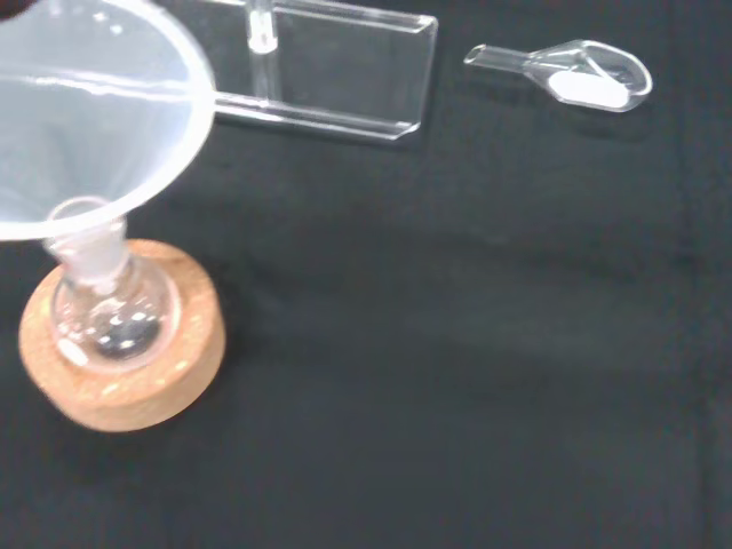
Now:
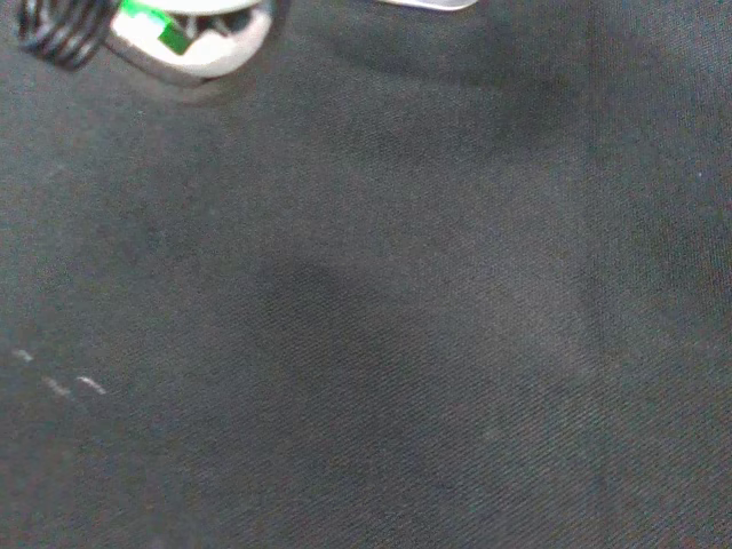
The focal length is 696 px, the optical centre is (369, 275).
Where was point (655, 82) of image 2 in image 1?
[716, 135]
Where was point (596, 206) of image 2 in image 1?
[692, 182]
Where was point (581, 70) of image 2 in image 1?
[682, 129]
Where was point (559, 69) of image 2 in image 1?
[673, 128]
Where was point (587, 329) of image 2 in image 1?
[691, 227]
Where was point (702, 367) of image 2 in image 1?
out of view
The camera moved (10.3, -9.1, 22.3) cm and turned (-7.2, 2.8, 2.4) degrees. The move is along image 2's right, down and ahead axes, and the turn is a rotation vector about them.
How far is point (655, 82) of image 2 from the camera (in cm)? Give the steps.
Same point in image 1: (716, 135)
Lens distortion: small
Without the rotation = (716, 135) rotated by (7.2, -2.8, -2.4) degrees = (678, 31)
Parallax in y = 31 - 82 = -51 px
Pixels from centre = 31 - 275 = -244 px
Depth = (focal length · move down - pixels from centre · move ahead) / parallax = (696 · (-9.1) - (-244) · 22.3) / (-51) = (-6333.6 - (-5441.2)) / (-51) = -892.4 / (-51) = 17.5 cm
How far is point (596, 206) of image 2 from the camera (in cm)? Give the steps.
Same point in image 1: (692, 182)
Lens distortion: small
Without the rotation = (692, 182) rotated by (7.2, -2.8, -2.4) degrees = (653, 81)
Parallax in y = 81 - 206 = -125 px
Pixels from centre = 81 - 275 = -194 px
Depth = (focal length · move down - pixels from centre · move ahead) / parallax = (696 · (-9.1) - (-194) · 22.3) / (-125) = (-6333.6 - (-4326.2)) / (-125) = -2007.4 / (-125) = 16.1 cm
